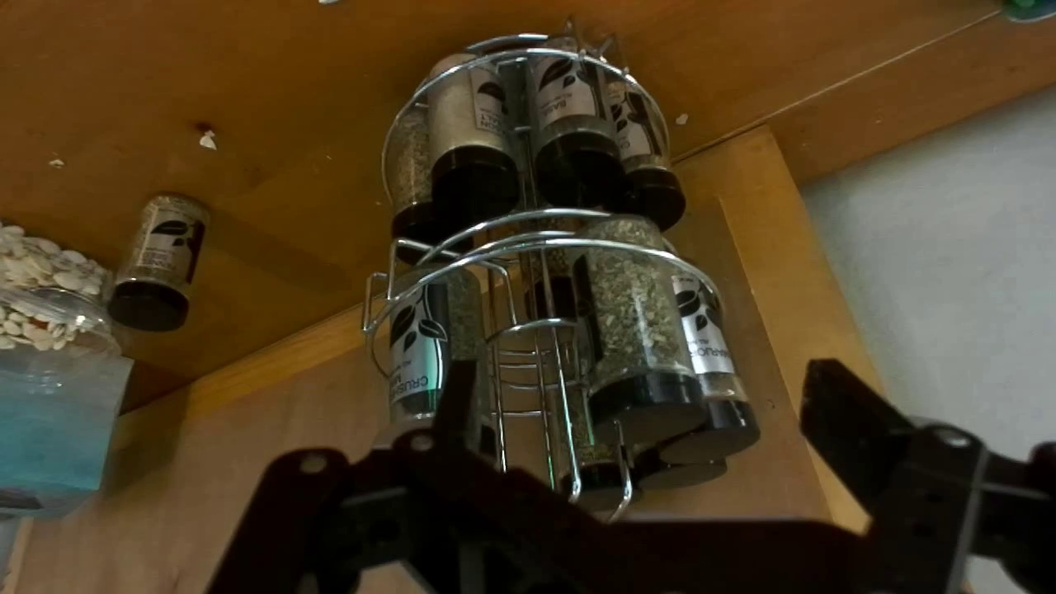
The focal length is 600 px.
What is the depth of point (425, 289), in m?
0.272
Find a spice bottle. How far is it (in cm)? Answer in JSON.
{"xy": [148, 306], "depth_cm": 39.6}
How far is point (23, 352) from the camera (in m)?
0.506
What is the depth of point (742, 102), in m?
0.409
